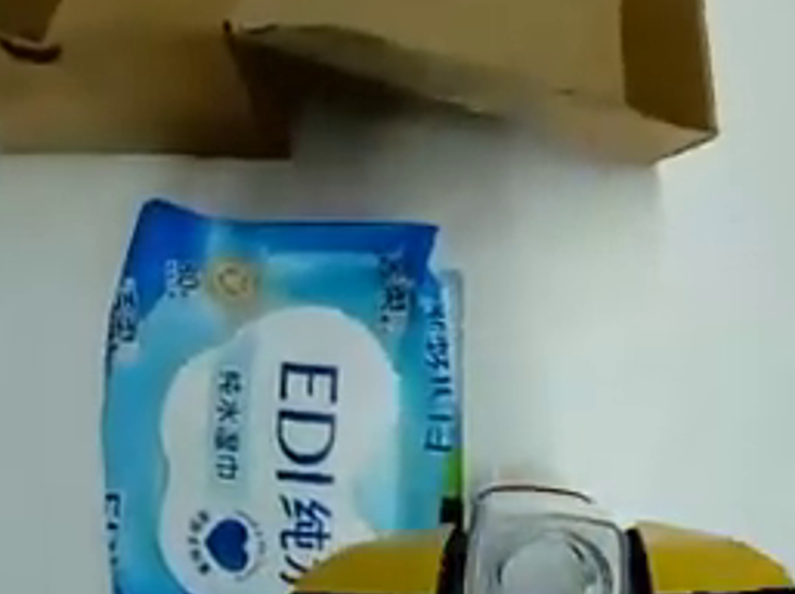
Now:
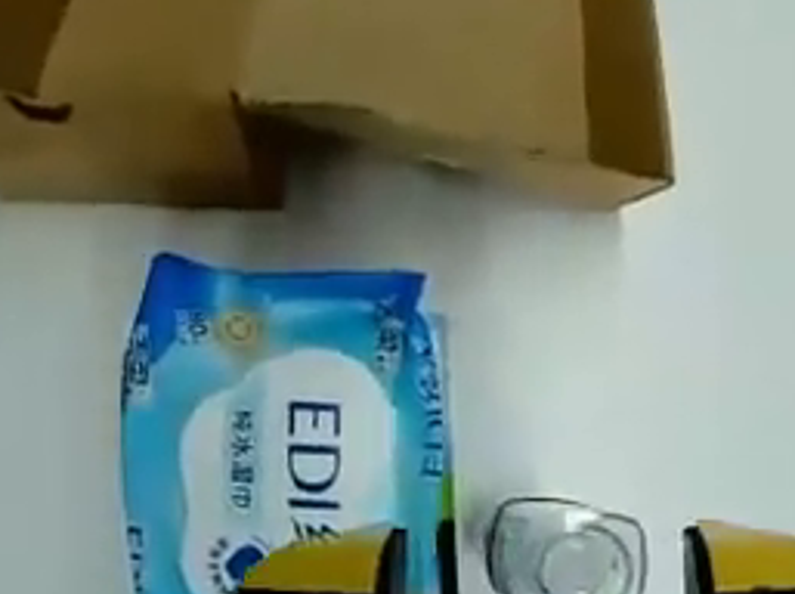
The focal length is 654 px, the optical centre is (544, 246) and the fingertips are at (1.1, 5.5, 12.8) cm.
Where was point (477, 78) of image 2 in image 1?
[501, 17]
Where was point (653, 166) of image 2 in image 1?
[695, 115]
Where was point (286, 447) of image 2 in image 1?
[276, 412]
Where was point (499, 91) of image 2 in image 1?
[524, 26]
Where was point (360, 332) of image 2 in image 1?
[363, 289]
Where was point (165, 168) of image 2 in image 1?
[168, 114]
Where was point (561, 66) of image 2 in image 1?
[595, 9]
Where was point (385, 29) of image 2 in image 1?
out of view
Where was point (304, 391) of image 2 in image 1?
[299, 352]
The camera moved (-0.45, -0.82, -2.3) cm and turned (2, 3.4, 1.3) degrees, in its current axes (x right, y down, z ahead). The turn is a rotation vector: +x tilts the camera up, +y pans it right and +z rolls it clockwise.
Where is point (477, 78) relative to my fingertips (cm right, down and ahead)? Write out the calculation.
Same point in image 1: (501, 17)
Lens distortion: too large to triangulate
Estimated depth ≈ 24.7 cm
Right of the camera ≈ -2.6 cm
Down from the camera ≈ -6.5 cm
From the fingertips = (right, down, depth) − fingertips = (-2.6, -6.5, 24.7) − (1.1, 5.5, 12.8) = (-3.7, -12.0, 11.9) cm
Would the fingertips close on that exact spot? no
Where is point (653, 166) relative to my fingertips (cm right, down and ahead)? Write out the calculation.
Same point in image 1: (695, 115)
Lens distortion: too large to triangulate
Estimated depth ≈ 25.1 cm
Right of the camera = (x − centre x) × depth / focal length = (653 − 544) × 25.1 / 654 = 4.2 cm
Down from the camera = (y − centre y) × depth / focal length = (166 − 246) × 25.1 / 654 = -3.1 cm
From the fingertips = (right, down, depth) − fingertips = (4.2, -3.1, 25.1) − (1.1, 5.5, 12.8) = (3.1, -8.6, 12.3) cm
Would the fingertips close on that exact spot? no
